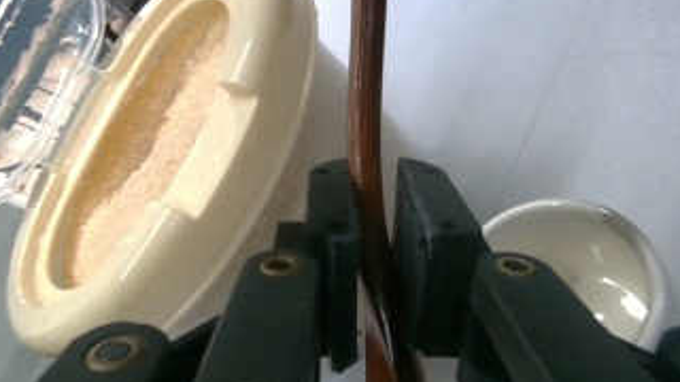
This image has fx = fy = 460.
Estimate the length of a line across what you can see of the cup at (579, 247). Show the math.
True size ~ 5.1 cm
Opposite edges: (517, 205), (665, 306)
Size in the image = sqrt((665 - 517)**2 + (306 - 205)**2) = 179 px
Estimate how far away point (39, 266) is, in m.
0.218
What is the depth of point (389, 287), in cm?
10.0
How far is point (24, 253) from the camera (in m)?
0.223
